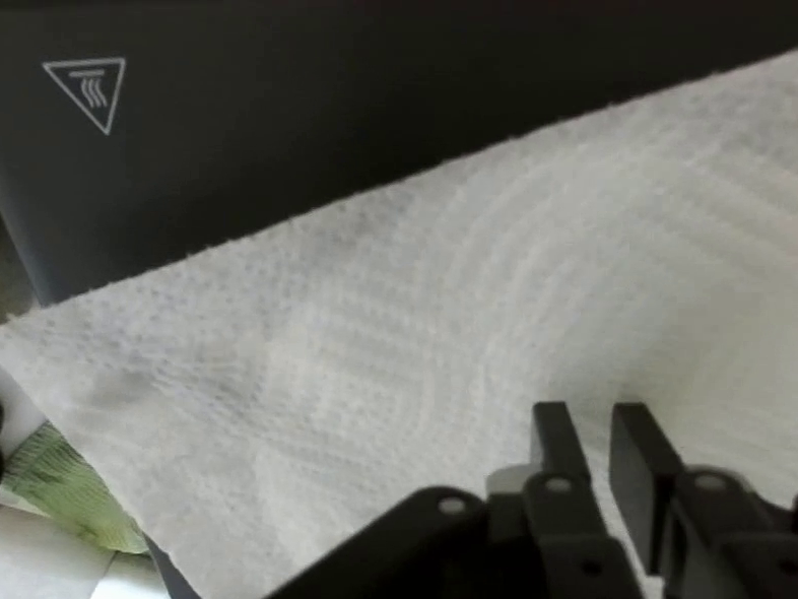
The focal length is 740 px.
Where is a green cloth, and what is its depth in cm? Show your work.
Position in the image: (51, 478)
Opposite edges: (19, 447), (113, 550)
Apparent size = √((113 − 19)² + (550 − 447)²) = 139 px
Real size ≈ 9.6 cm
Depth = focal length × real size ÷ apparent size = 740 × 9.6 ÷ 139 = 51.1 cm
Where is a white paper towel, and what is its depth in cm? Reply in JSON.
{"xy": [778, 252], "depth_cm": 15.1}
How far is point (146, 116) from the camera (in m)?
0.153
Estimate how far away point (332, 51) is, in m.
0.145
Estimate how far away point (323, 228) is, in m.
0.157
